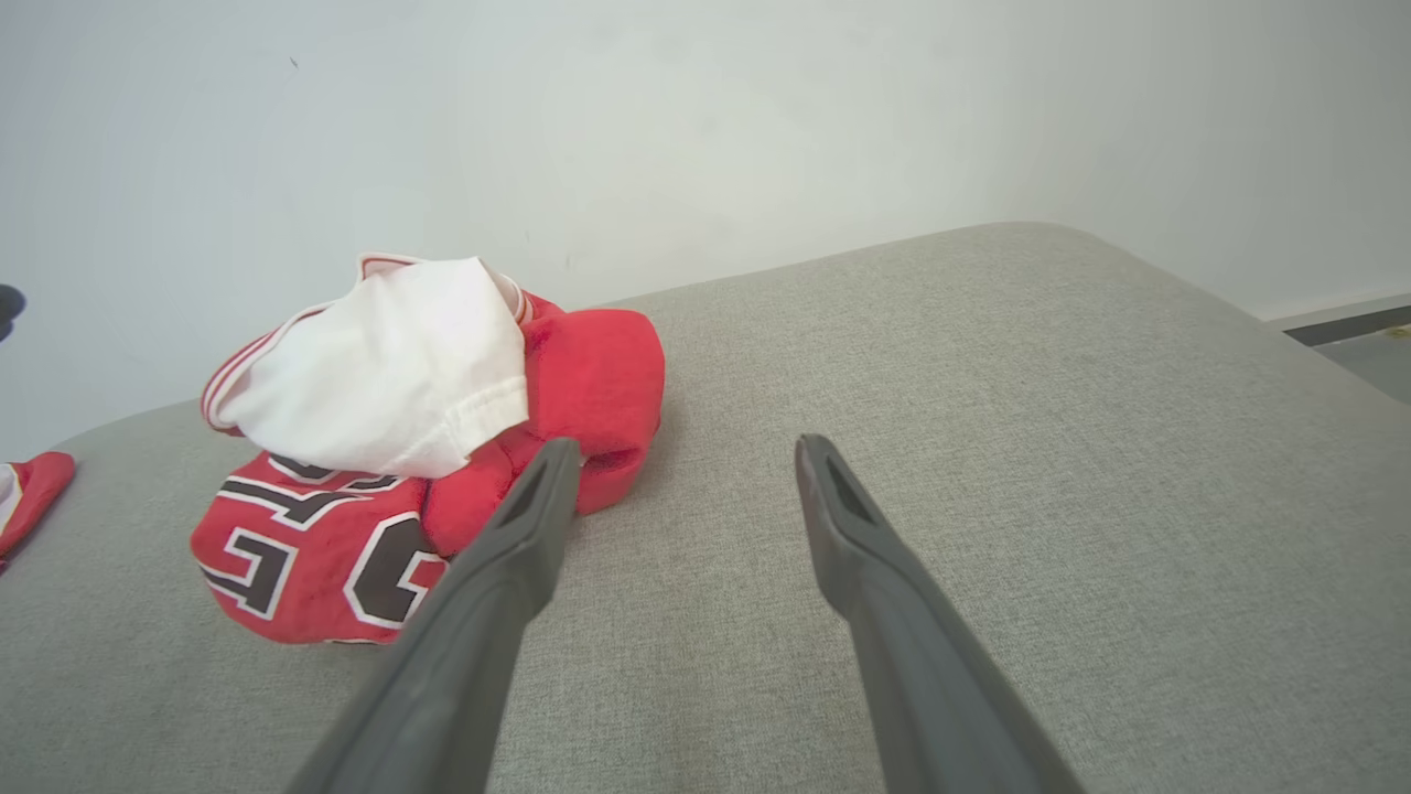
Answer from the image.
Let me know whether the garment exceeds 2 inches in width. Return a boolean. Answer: true
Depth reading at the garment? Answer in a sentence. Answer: It's about 8.0 inches away.
